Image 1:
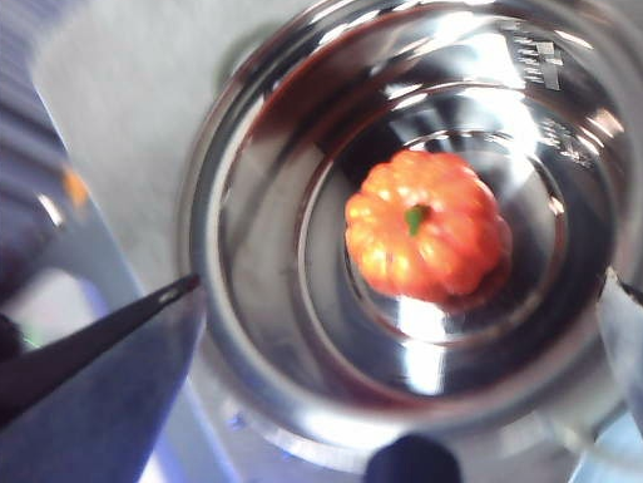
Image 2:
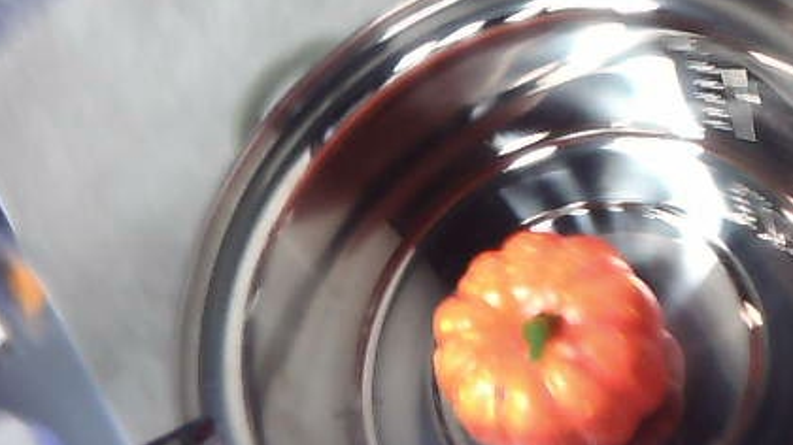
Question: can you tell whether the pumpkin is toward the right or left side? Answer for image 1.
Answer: right

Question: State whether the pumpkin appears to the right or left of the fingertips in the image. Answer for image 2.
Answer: right

